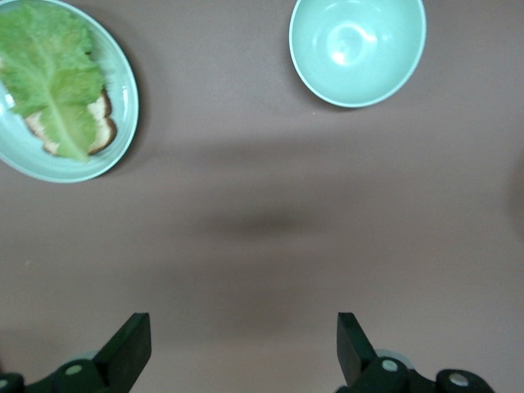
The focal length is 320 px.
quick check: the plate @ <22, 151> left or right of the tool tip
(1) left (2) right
1
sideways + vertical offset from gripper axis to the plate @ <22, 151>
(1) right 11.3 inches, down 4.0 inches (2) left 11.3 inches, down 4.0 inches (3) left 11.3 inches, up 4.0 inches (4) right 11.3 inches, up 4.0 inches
3
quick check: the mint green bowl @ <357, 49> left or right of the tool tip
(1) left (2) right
2
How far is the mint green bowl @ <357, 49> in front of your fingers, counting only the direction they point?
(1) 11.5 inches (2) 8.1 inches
2
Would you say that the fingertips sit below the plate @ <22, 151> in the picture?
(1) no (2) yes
2
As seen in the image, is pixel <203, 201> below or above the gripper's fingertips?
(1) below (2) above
2
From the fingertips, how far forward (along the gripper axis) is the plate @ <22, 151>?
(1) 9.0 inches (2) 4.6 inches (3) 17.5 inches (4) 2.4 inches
1
